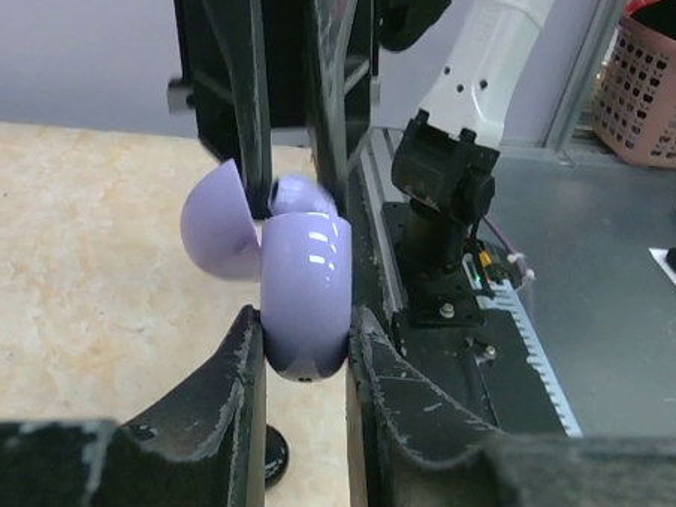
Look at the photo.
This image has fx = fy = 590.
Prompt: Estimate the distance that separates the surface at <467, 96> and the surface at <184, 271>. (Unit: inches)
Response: 11.7

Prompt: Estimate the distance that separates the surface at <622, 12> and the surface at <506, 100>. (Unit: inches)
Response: 15.8

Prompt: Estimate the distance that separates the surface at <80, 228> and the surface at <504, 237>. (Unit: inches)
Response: 17.5

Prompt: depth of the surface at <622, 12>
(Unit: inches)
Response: 30.2

